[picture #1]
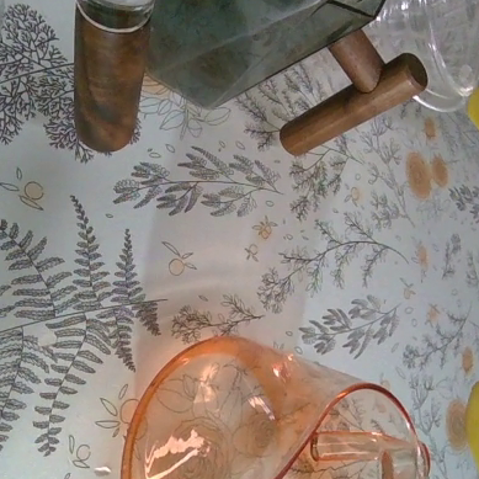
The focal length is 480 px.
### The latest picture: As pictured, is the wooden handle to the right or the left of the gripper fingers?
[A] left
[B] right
[B] right

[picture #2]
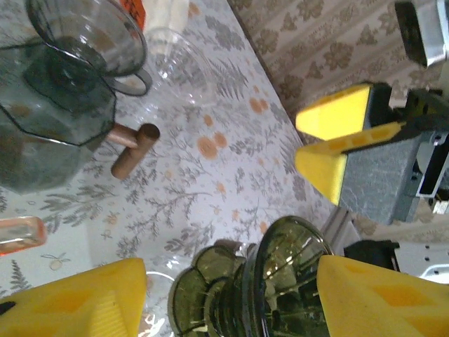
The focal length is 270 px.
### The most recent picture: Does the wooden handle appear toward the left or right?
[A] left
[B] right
[A] left

